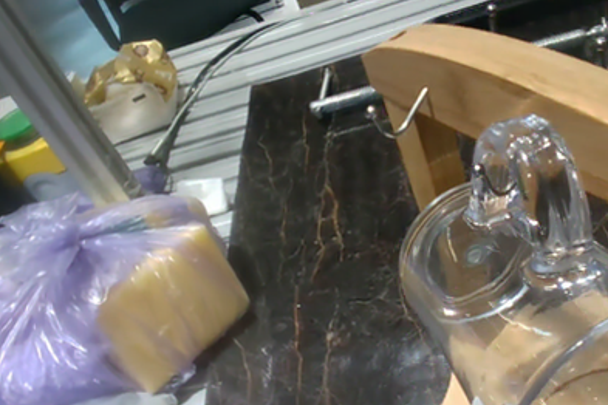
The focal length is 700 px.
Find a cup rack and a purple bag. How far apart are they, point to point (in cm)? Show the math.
Cup rack: pixel (601, 130), depth ≈ 21.1 cm
Purple bag: pixel (51, 309), depth ≈ 44.1 cm
Offset in the image plane ≈ 28.0 cm
Depth offset = 44.1 − 21.1 = 23.0 cm
Total distance = √(offset in the image plane² + depth offset²) = √(28.0² + 23.0²) = 36.2 cm
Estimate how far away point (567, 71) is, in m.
0.230
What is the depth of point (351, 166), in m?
0.624
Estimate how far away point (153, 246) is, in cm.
46.9
